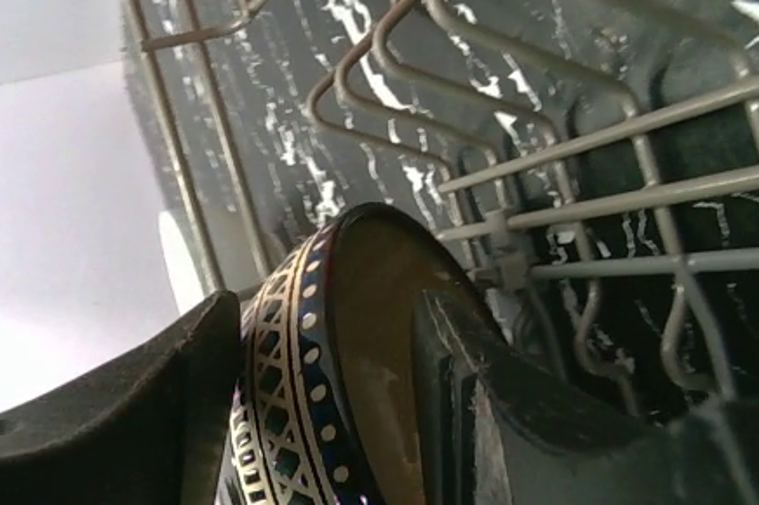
range to the bowl @ <322, 497>: 11.6 centimeters
